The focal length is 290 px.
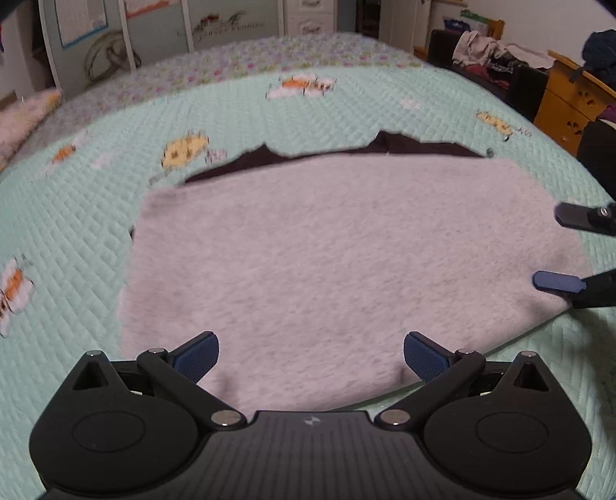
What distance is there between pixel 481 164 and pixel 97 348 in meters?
0.46

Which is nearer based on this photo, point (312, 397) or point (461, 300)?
point (312, 397)

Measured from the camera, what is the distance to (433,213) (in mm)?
252

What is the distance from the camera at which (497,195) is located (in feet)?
0.88

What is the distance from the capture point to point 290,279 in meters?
0.21

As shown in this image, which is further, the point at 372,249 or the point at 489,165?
the point at 489,165

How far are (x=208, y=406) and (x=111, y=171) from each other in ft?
1.50

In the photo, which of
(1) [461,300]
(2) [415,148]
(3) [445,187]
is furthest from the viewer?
(2) [415,148]

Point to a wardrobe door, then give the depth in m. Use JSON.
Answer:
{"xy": [216, 27], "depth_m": 1.457}

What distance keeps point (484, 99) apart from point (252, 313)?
0.73m

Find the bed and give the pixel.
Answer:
[57, 230]

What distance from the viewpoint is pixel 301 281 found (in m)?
0.21

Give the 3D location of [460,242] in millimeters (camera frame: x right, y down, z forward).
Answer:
(131, -21, 229)

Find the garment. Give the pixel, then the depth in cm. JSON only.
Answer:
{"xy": [327, 262], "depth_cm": 21.7}

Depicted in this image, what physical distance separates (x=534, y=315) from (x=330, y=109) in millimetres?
431

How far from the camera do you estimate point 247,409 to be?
6.19 inches

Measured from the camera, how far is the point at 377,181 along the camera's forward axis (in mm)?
273

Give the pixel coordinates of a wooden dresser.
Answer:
[566, 103]

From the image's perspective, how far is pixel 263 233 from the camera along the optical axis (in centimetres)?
23.6

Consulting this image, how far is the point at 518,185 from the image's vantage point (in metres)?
0.27

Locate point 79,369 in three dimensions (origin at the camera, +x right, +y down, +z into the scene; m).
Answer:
(-0.078, 0.035, 0.069)
